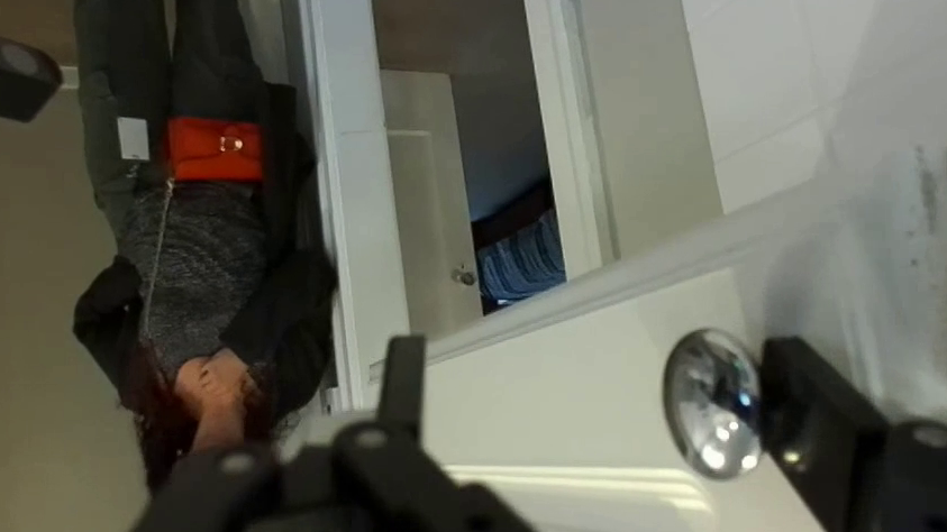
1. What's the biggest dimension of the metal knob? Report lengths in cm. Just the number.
3.2
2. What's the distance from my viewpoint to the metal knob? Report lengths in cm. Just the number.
17.5
